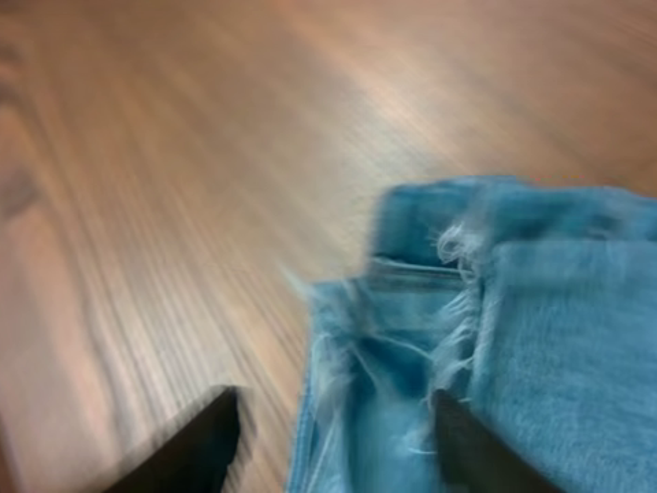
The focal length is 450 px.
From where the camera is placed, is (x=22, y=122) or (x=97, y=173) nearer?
(x=97, y=173)

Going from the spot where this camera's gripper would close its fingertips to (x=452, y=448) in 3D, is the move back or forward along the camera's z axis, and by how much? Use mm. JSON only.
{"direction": "back", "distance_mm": 17}

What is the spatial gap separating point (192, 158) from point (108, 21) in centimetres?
18.2

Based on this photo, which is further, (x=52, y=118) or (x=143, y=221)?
(x=52, y=118)

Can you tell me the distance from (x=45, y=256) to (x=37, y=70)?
0.188 metres

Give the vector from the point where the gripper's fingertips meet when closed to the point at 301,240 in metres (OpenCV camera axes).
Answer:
(-0.017, -0.038, 0.168)

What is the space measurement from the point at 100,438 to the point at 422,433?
0.671ft

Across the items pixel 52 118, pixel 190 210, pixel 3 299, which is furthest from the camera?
pixel 52 118

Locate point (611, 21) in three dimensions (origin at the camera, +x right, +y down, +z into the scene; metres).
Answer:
(0.153, -0.121, 0.234)

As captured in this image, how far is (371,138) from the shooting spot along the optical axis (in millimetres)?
265

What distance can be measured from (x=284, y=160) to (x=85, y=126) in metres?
0.189

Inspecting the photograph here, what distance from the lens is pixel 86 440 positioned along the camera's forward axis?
10.99 inches

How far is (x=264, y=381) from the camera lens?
0.248 metres

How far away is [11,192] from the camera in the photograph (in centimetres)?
37.0

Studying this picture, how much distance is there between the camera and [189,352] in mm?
270

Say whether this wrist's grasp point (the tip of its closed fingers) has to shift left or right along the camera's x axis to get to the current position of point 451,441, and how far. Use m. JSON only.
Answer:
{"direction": "right", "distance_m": 0.020}

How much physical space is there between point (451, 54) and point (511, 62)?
35mm

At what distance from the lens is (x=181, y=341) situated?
0.274 m

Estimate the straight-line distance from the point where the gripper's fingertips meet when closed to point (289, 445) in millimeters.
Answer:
157

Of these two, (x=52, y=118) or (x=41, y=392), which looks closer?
(x=41, y=392)

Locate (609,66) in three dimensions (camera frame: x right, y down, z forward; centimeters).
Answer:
(14.8, -9.4, 22.8)

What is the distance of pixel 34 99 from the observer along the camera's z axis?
1.289 feet

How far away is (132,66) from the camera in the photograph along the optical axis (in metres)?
0.359

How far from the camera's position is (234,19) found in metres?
0.332

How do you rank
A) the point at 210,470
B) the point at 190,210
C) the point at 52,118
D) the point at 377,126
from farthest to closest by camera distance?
the point at 52,118 → the point at 190,210 → the point at 377,126 → the point at 210,470

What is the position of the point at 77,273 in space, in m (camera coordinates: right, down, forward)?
(-0.180, 0.019, 0.320)

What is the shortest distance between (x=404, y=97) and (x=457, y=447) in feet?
0.746
